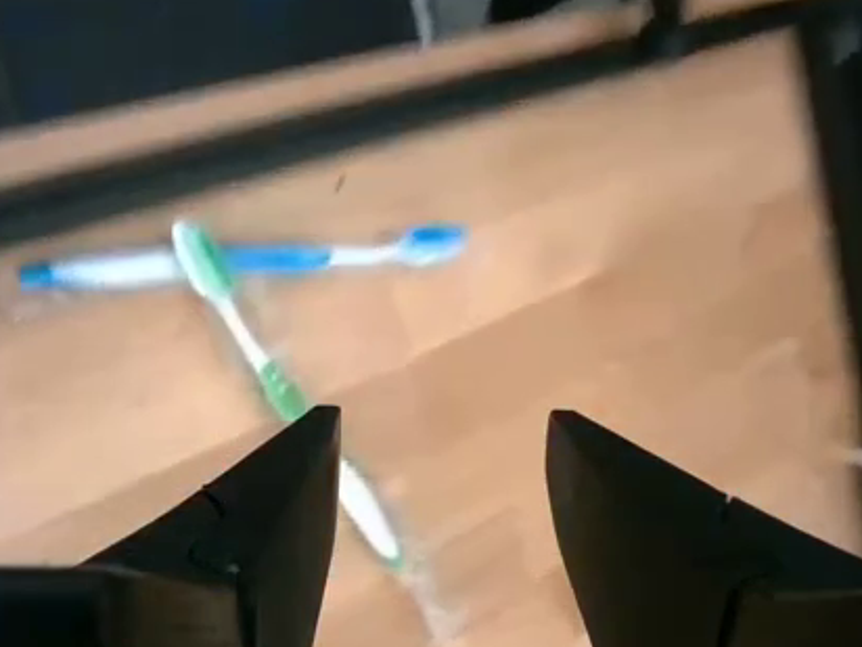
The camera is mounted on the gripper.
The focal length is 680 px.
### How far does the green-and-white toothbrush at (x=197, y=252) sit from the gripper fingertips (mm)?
about 176 mm

